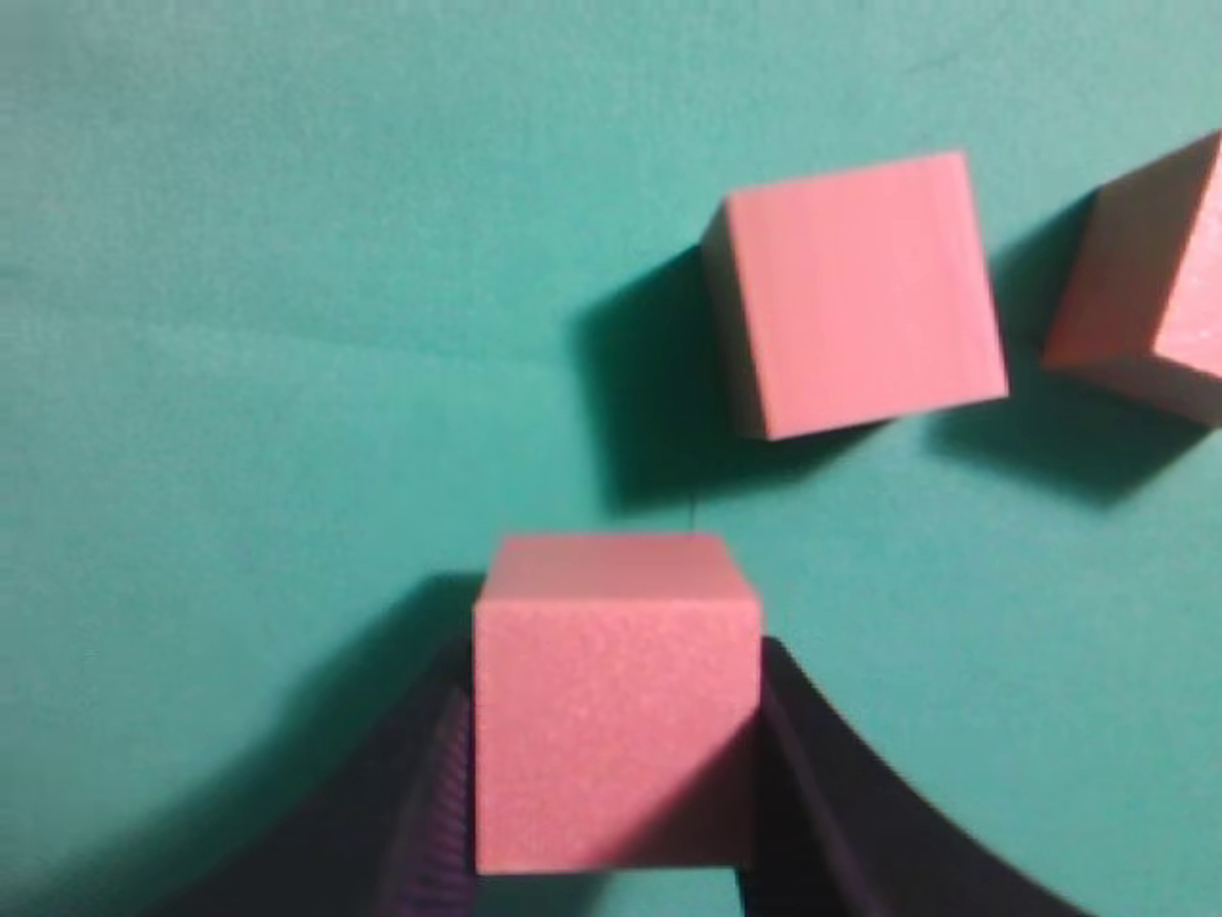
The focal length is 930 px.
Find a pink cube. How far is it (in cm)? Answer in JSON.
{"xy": [617, 640], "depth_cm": 9.8}
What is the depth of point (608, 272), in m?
0.152
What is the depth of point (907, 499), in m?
0.152
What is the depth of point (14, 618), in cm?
15.4
